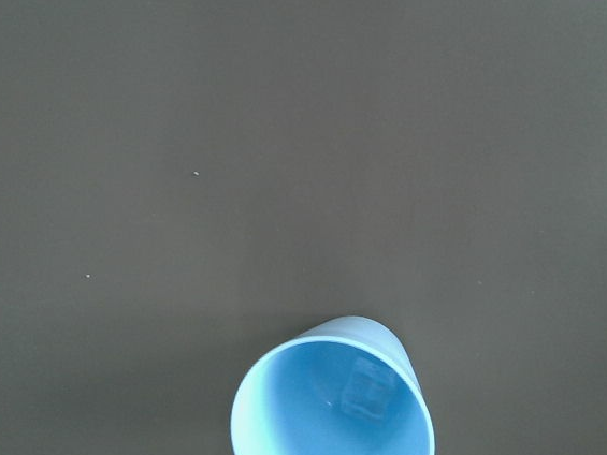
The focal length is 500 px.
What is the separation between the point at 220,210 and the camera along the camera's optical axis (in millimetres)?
285

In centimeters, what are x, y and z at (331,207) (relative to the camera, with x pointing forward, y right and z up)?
(26.9, 1.5, 1.1)

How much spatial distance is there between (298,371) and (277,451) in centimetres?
5.3

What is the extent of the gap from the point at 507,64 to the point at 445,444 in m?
0.198

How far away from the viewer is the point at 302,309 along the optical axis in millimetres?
276

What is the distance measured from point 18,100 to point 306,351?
9.37 inches

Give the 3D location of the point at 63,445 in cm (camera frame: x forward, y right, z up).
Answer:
(31.7, -15.1, -13.8)

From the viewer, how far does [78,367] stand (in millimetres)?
312

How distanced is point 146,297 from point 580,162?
24.7 cm

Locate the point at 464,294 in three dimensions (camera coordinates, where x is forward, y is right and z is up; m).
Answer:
(0.255, 0.083, -0.035)

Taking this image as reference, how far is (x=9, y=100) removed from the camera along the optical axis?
0.317 meters

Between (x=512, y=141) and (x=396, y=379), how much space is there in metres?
0.136

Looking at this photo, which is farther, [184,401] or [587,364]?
[184,401]

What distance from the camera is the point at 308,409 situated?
0.257 meters

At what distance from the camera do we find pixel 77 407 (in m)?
0.313

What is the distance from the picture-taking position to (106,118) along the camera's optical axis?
0.300 metres

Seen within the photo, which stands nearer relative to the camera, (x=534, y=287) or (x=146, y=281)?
(x=534, y=287)

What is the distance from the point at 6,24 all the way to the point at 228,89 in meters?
0.158

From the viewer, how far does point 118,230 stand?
30.2 centimetres

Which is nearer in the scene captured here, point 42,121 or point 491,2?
point 491,2

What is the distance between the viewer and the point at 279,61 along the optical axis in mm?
273
